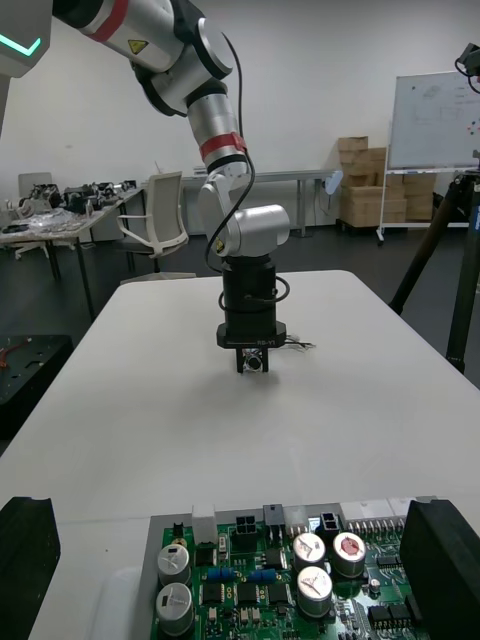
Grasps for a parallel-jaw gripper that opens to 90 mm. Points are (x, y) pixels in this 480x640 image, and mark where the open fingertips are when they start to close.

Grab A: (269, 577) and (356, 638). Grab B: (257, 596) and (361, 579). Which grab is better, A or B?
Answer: A

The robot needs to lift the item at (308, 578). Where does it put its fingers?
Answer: [[276, 590], [352, 607]]

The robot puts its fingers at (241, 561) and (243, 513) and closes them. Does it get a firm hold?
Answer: Yes

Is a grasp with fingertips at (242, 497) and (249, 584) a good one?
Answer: Yes

